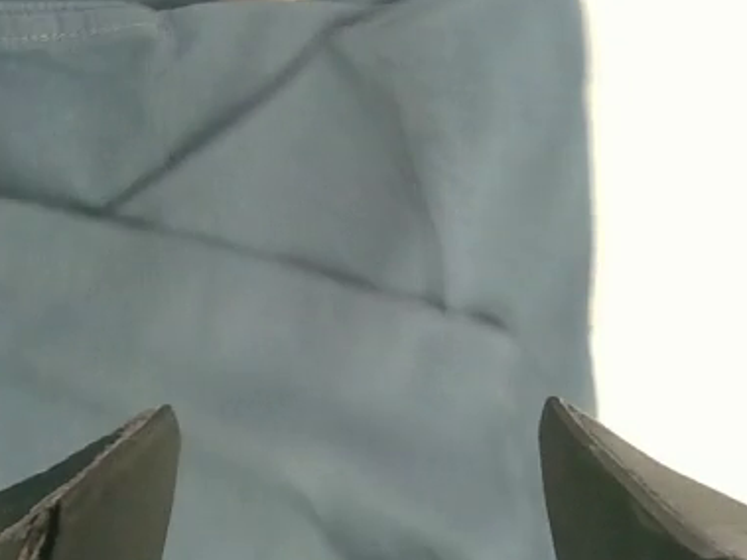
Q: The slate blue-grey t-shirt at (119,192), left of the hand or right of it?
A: Left for the slate blue-grey t-shirt at (119,192).
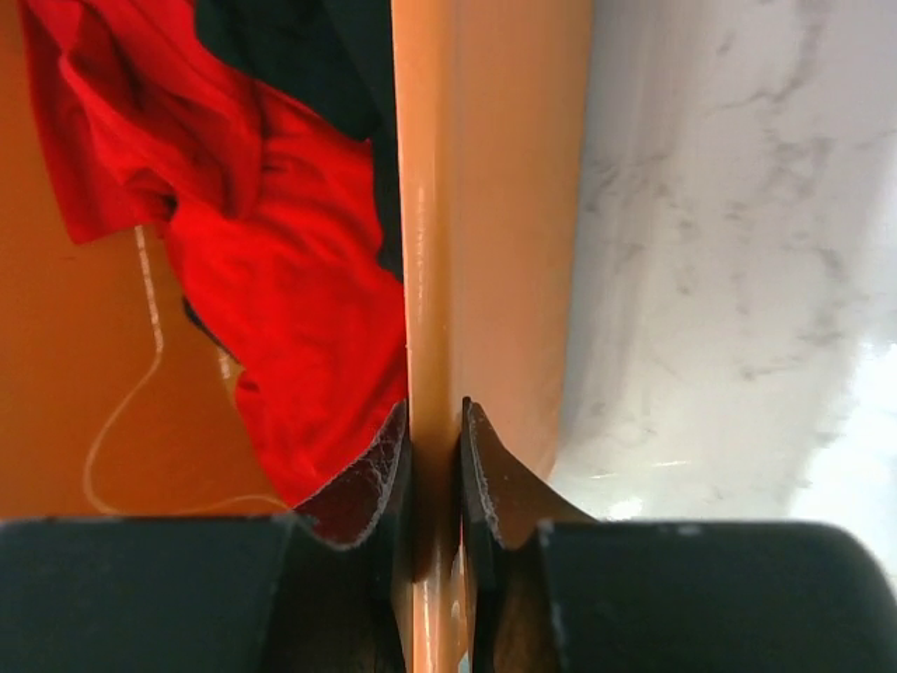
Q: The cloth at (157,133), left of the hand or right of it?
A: Left for the cloth at (157,133).
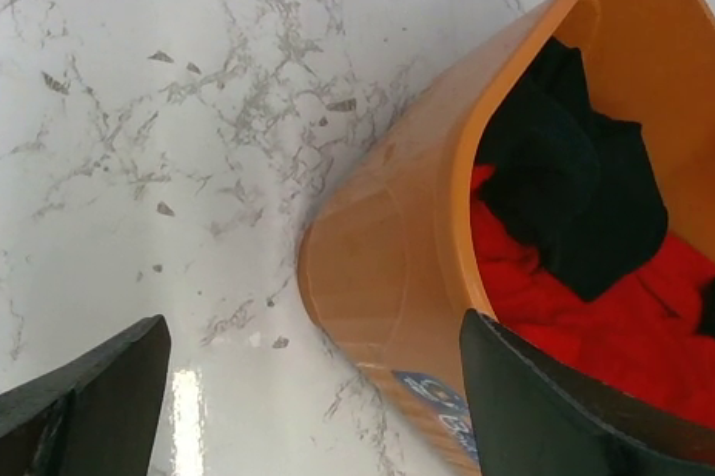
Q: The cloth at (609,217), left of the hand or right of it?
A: Right for the cloth at (609,217).
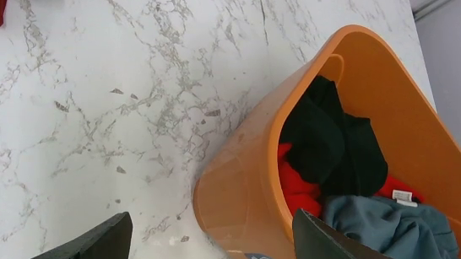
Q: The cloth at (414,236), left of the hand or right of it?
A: Right for the cloth at (414,236).
